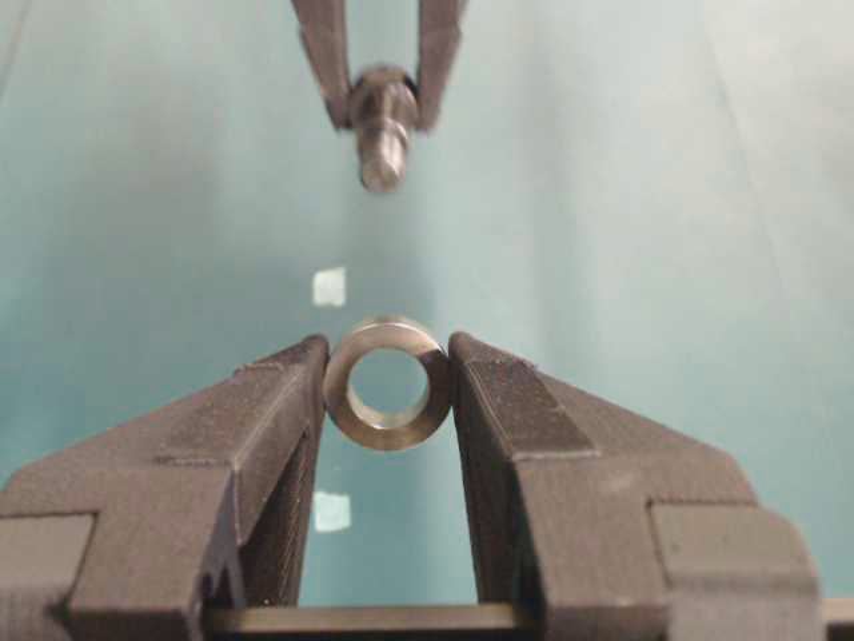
Q: For a 3 centimeters opening, is the pale blue tape square narrow enough? Reply YES or NO.
A: YES
Q: How far from the camera would you say the small thick grey metal washer is, in cm? Roughly is fine.
A: 29
Q: From the pale blue tape square seen at (x=330, y=286), how far is the small thick grey metal washer seen at (x=388, y=382), in cm? Roughly is fine.
A: 4
